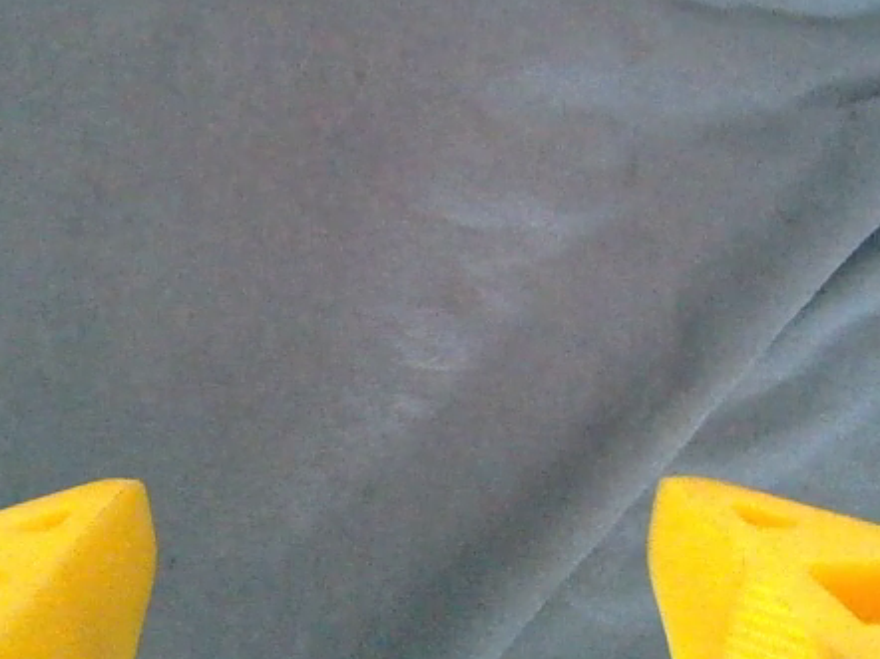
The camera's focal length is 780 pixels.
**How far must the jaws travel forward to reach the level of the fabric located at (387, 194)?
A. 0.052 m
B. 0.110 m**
B

